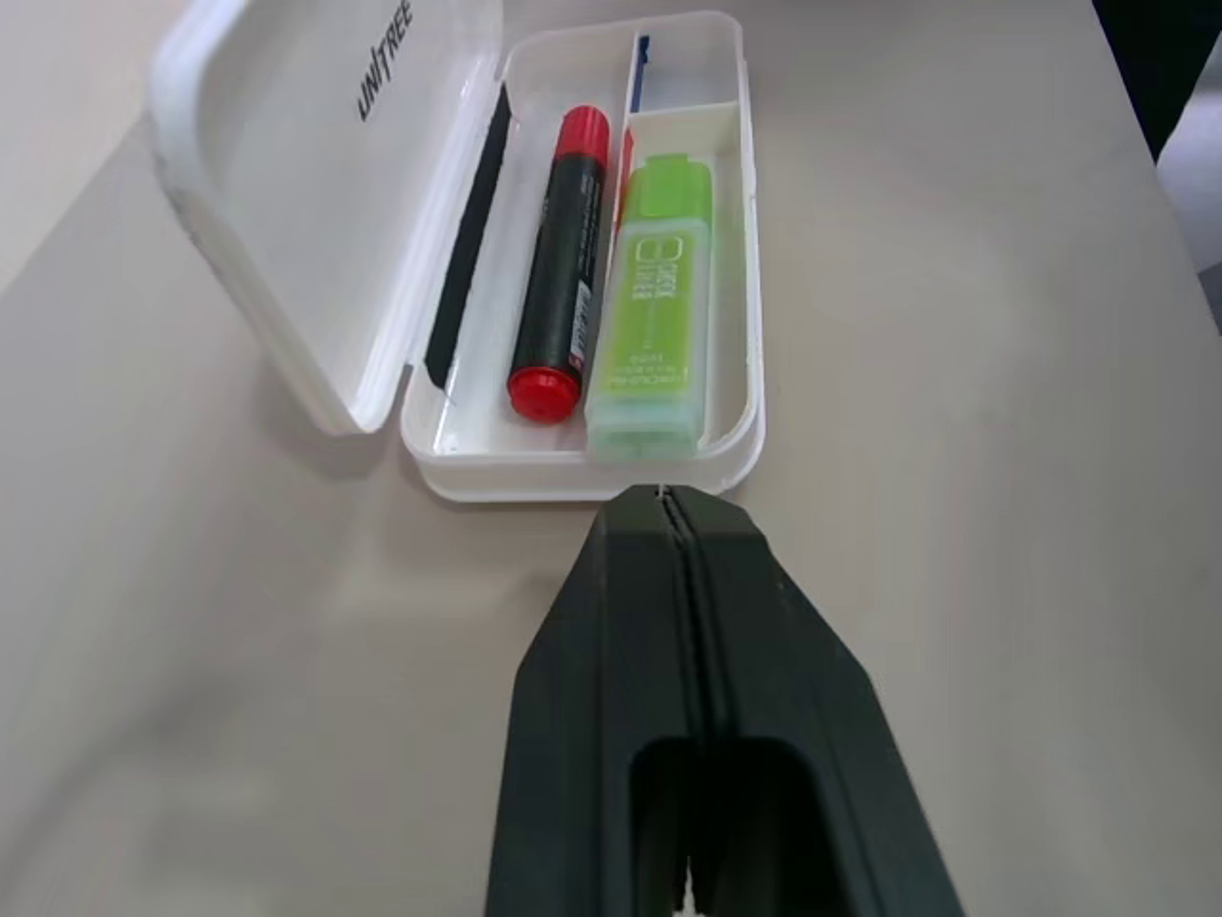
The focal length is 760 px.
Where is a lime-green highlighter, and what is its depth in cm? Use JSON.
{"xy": [646, 392], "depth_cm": 16.8}
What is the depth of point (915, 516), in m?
0.164
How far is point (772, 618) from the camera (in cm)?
6.8
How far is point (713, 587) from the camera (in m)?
0.070
